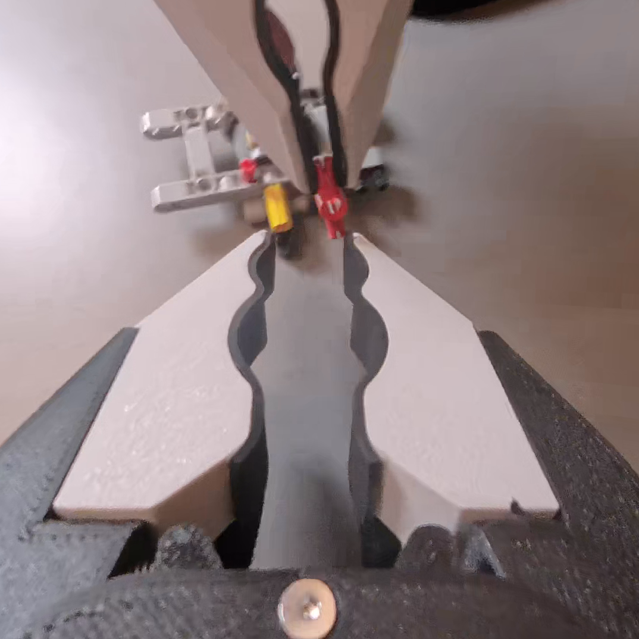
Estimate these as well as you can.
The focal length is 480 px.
Of the red pin at 330,200 and the spot at 115,306, the shallower in depth is the red pin at 330,200.
In camera coordinates, the grey beam assembly at 197,156 has a depth of 180 mm.
The direct distance between the red pin at 330,200 and the spot at 115,306 works out to 98 mm.
The spot at 359,150 is at a depth of 112 mm.
Of the spot at 128,367 and the spot at 492,234, the lower depth value goes to the spot at 128,367.
From where the picture was taken, the spot at 491,177 is about 194 mm away.
